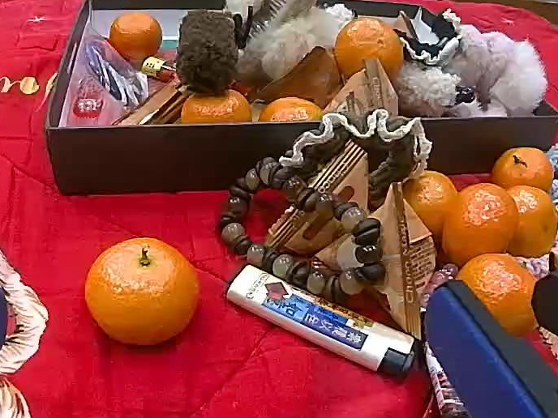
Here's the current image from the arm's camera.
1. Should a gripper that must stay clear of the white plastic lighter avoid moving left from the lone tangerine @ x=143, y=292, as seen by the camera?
no
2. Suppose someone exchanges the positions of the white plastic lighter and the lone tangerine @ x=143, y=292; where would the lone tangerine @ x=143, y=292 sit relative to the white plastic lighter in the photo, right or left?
right
